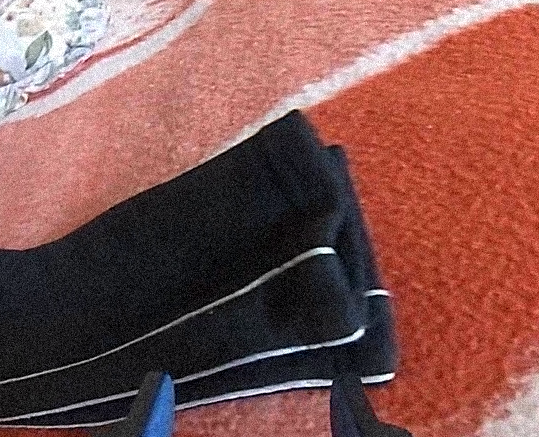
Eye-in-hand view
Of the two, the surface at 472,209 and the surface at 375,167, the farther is the surface at 375,167.
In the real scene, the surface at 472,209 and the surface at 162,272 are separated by 134 mm, point to point.
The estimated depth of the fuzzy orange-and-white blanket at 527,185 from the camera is 162 mm.
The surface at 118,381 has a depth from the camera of 184 mm.
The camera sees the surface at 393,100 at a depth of 224 mm.
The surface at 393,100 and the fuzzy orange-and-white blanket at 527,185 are 84 mm apart.
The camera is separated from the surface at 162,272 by 208 mm.
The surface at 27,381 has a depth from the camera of 216 mm.
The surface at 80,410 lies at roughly 191 mm from the camera.
